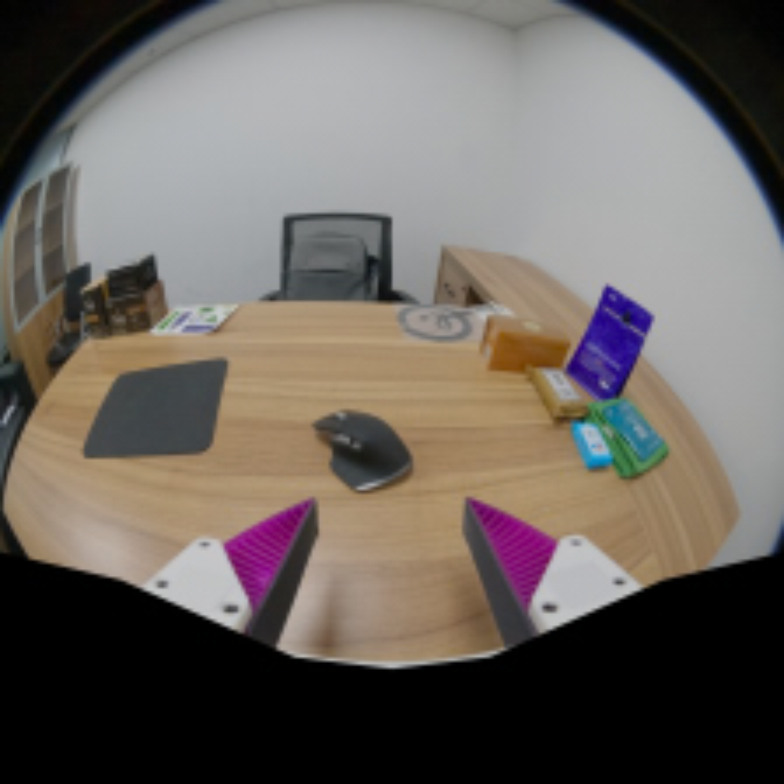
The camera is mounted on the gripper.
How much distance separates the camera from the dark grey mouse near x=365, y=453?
about 31.4 cm

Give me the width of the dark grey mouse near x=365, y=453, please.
about 7.8 cm

